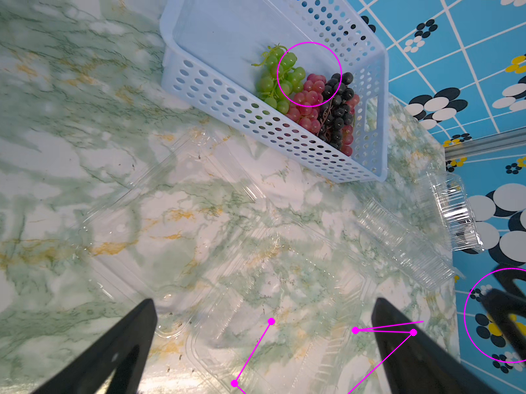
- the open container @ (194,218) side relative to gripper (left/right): left
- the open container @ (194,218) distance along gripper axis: 0.149 m
